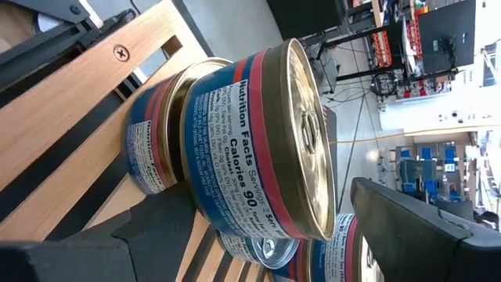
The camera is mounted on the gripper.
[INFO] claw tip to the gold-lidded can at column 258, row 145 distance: 3 centimetres
